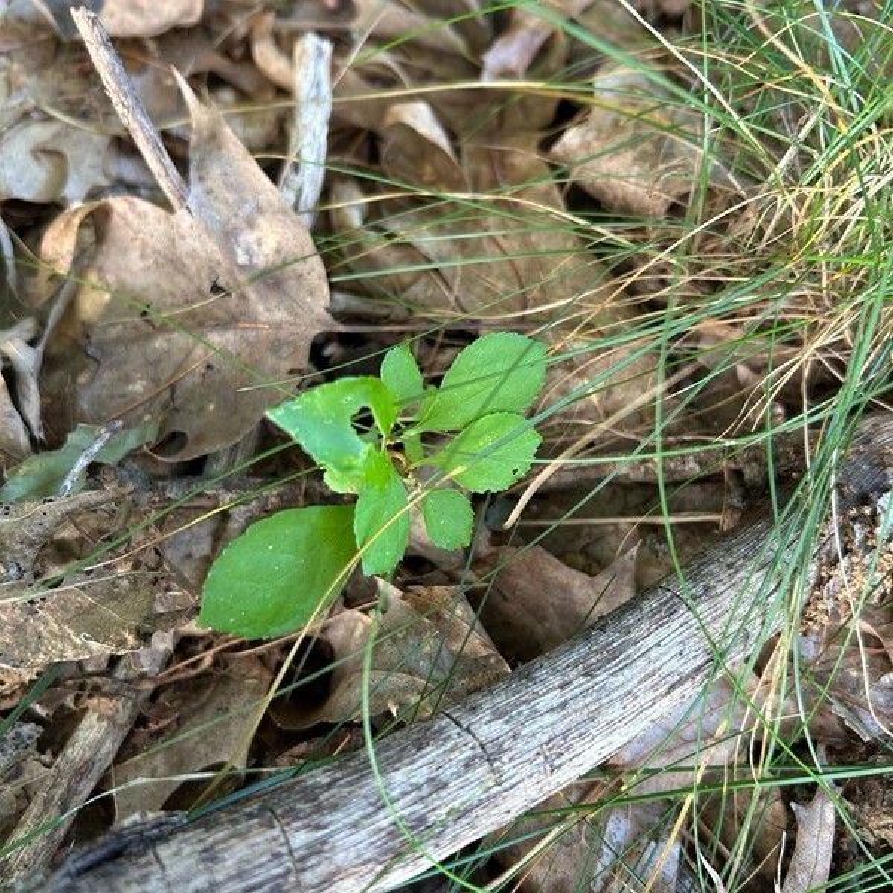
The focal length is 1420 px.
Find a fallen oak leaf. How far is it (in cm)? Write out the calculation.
Pixel: (185, 302)
Opposite edges: (57, 436), (262, 171)
Apparent span = √((262 - 57)² + (436 - 171)²) = 335 px
True span ≈ 8.5 cm
Depth = focal length × true span / apparent span = 1420 × 8.5 / 335 = 36.0 cm
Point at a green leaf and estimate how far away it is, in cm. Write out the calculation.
Pixel: (280, 572)
Opposite edges: (206, 625), (351, 521)
Apparent span = √((351 - 206)² + (625 - 521)²) = 178 px
True span ≈ 4.0 cm
Depth = focal length × true span / apparent span = 1420 × 4.0 / 178 = 31.9 cm
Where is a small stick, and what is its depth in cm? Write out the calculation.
Pixel: (130, 106)
Opposite edges: (78, 8), (182, 207)
Apparent span = √((182 - 78)² + (207 - 8)²) = 225 px
True span ≈ 5.5 cm
Depth = focal length × true span / apparent span = 1420 × 5.5 / 225 = 34.7 cm
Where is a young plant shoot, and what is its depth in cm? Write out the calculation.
Pixel: (381, 478)
Opposite edges: (206, 624), (542, 344)
Apparent span = √((542 - 206)² + (624 - 344)²) = 437 px
True span ≈ 9.7 cm
Depth = focal length × true span / apparent span = 1420 × 9.7 / 437 = 31.5 cm
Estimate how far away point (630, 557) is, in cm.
35.4
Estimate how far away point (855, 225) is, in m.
0.341
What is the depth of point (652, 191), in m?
0.375
